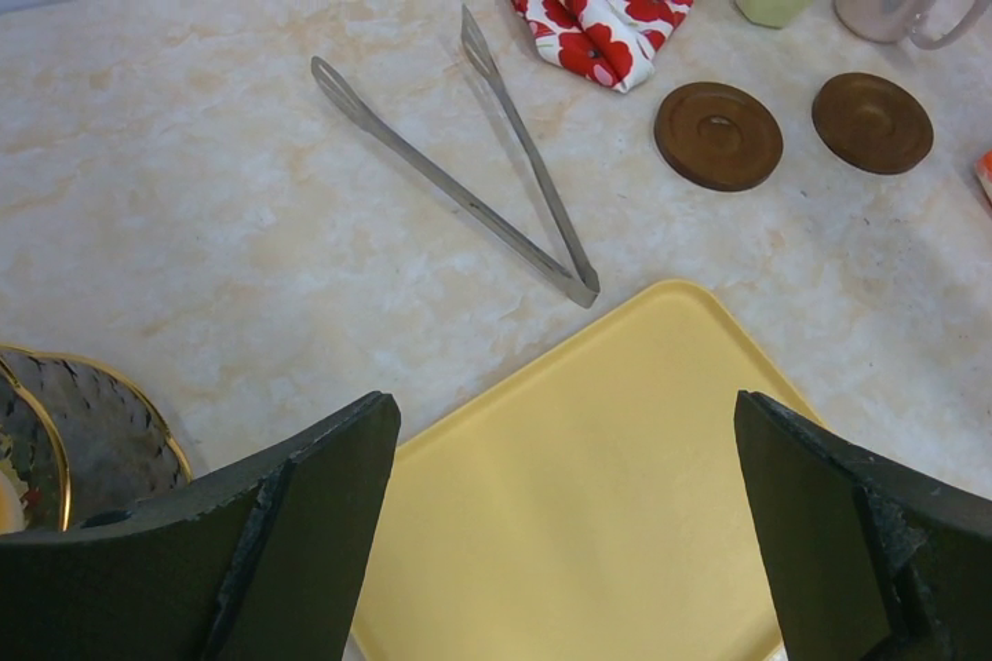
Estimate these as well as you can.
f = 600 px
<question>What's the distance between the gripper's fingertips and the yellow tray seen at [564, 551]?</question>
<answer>9.1 inches.</answer>
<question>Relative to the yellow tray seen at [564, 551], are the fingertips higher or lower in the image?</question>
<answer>Higher.</answer>
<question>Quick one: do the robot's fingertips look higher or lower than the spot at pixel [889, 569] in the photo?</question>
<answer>Higher.</answer>
